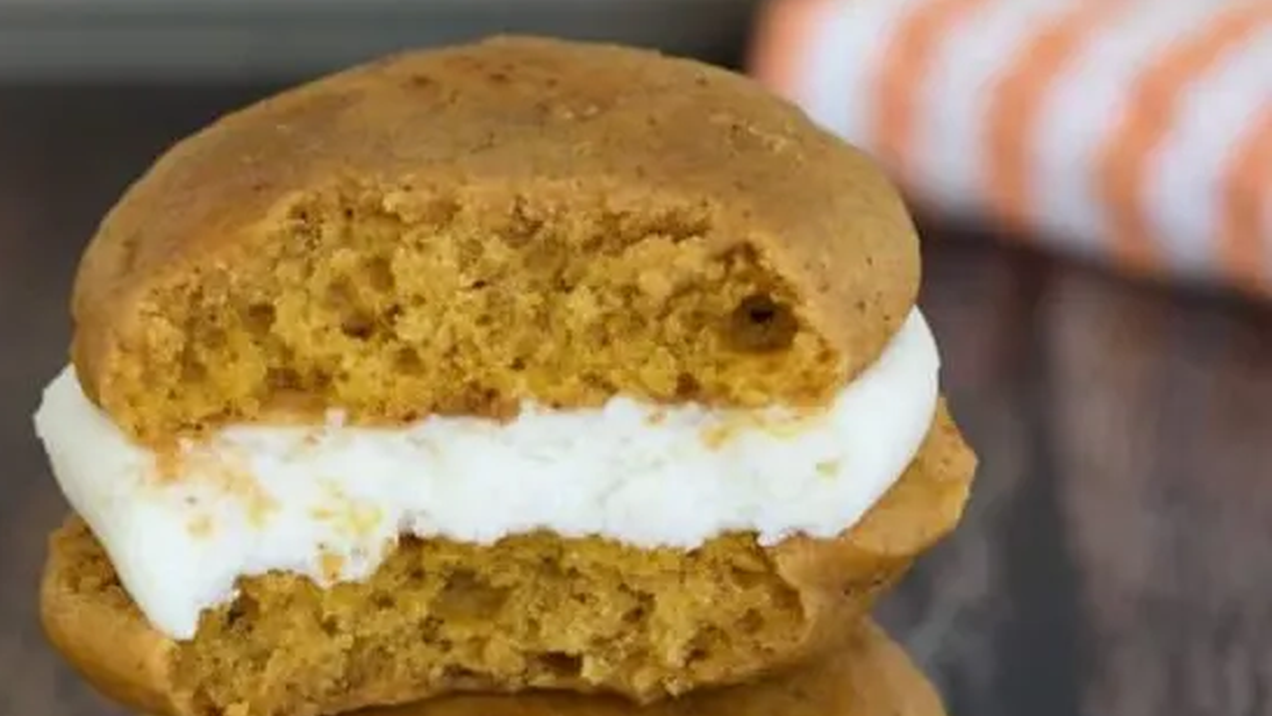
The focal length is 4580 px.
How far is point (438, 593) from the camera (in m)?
0.349
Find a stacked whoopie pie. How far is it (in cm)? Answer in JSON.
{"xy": [522, 645], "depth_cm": 34.9}
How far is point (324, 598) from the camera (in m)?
0.347
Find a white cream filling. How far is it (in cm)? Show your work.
Location: (475, 480)
Edges: (84, 514), (922, 438)
Span in pixels = sqrt((922 - 84)**2 + (514 - 438)**2) = 841 px
Actual span ~ 6.3 cm
Depth = focal length * actual span / span in pixels = 4580 * 6.3 / 841 = 34.3 cm
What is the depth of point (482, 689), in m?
0.353
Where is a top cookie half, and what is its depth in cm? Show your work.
Location: (494, 247)
Edges: (82, 275), (905, 219)
Span in pixels = sqrt((905 - 82)**2 + (275 - 219)**2) = 825 px
Actual span ~ 6.1 cm
Depth = focal length * actual span / span in pixels = 4580 * 6.1 / 825 = 33.9 cm
